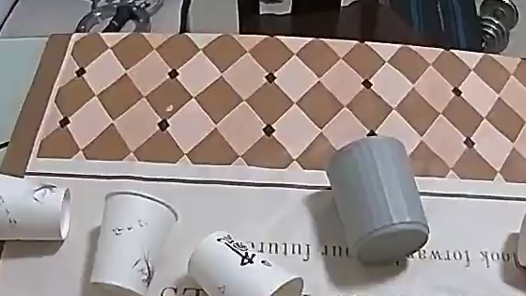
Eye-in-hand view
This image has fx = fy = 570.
If this photo were rotated 180 degrees, which side of the white paper cup would the grey mug be on: left or right?
=> Left.
Which object has less sideways clearance from the picture's right border, the grey mug or the white paper cup?
=> The grey mug.
